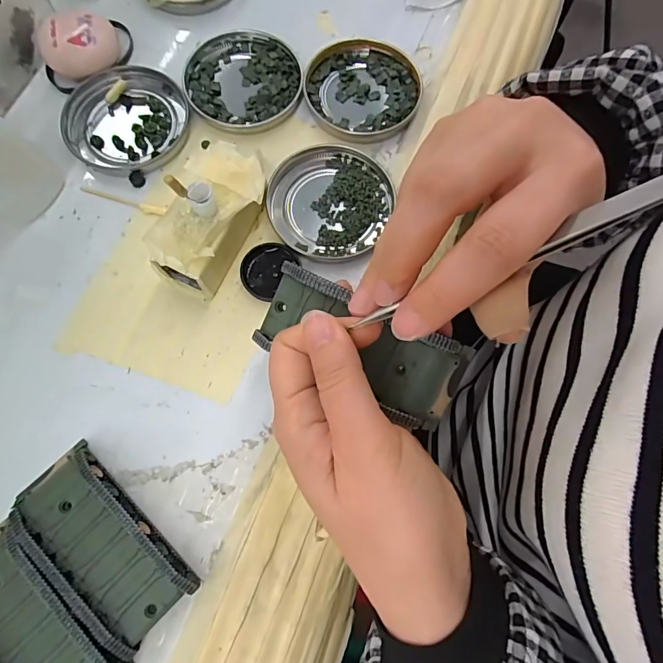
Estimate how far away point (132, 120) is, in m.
0.278
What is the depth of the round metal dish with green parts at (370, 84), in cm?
29.1
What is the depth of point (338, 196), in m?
0.264
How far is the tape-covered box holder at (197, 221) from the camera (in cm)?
24.3
